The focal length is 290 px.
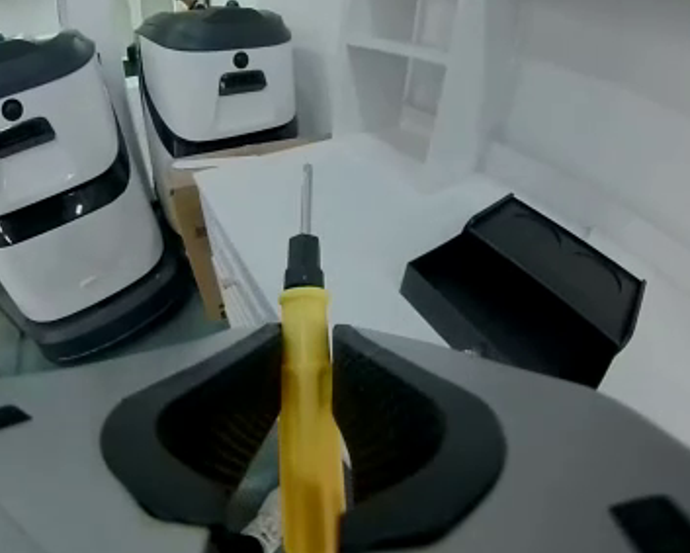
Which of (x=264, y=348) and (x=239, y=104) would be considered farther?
(x=239, y=104)

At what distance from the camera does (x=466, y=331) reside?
30.7 cm

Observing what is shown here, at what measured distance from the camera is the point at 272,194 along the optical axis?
0.492 meters

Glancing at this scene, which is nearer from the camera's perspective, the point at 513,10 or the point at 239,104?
the point at 513,10

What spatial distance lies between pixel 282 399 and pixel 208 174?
0.525 metres

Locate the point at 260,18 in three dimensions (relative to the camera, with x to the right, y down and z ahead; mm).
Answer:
(-253, -787, 657)

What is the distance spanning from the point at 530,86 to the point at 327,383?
25.78 inches

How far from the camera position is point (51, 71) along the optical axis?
377 mm

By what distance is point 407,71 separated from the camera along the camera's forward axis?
2.054ft

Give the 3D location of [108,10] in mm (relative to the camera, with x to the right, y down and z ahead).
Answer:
(-1051, -1102, 695)

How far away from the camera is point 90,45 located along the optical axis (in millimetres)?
451

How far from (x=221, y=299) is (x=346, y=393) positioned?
1.016 metres

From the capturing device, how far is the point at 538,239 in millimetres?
374

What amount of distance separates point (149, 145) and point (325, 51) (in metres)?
0.762

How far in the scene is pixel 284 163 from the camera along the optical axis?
0.566 m

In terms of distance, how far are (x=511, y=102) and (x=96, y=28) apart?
5.401ft

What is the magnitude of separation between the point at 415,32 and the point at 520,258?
603 millimetres

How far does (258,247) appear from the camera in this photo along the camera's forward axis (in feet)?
1.336

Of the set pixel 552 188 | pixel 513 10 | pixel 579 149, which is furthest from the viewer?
pixel 552 188

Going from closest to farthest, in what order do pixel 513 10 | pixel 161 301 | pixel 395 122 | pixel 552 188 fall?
pixel 513 10
pixel 552 188
pixel 395 122
pixel 161 301

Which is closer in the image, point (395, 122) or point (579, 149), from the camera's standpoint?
point (579, 149)

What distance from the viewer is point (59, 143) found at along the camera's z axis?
49.1cm

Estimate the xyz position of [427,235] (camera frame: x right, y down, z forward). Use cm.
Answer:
(13.1, -6.2, 46.5)
